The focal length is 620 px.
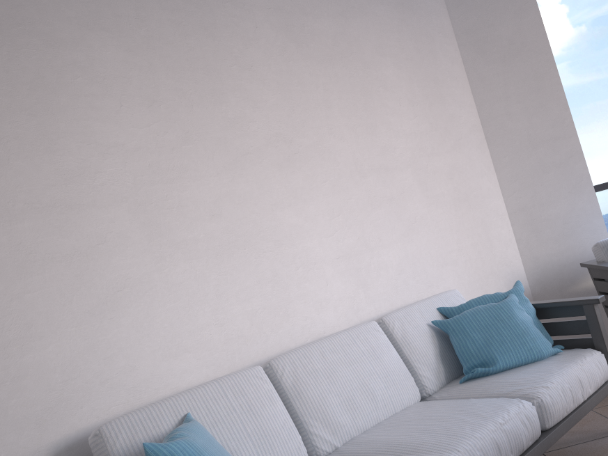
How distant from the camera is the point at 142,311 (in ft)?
7.11

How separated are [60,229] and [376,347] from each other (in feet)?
4.36

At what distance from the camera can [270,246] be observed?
264 centimetres

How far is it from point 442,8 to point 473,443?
3104mm

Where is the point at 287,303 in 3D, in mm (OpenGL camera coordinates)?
(-71, -320, -2626)

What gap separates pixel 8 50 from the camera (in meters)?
2.07

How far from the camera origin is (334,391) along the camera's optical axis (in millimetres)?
2306

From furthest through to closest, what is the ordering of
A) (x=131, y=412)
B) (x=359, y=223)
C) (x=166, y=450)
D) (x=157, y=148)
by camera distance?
(x=359, y=223)
(x=157, y=148)
(x=131, y=412)
(x=166, y=450)

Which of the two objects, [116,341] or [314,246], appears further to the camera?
[314,246]

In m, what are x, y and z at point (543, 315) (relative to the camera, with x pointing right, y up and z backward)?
(1.13, -0.41, -2.93)

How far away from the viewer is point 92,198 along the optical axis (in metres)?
2.14

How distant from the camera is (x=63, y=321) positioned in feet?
6.47

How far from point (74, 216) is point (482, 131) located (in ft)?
9.48

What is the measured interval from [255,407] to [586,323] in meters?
1.61

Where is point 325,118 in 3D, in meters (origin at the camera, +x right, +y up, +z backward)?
(0.11, 0.55, -3.08)

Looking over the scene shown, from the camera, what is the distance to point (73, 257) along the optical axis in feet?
6.72

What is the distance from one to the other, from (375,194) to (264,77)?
83 centimetres

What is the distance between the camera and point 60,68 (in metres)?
2.18

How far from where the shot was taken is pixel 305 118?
2.98 m

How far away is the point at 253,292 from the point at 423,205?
1.34 metres

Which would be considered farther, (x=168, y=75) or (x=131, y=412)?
(x=168, y=75)

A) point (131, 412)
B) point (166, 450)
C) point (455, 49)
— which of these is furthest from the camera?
point (455, 49)

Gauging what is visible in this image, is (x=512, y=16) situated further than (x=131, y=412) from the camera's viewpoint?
Yes
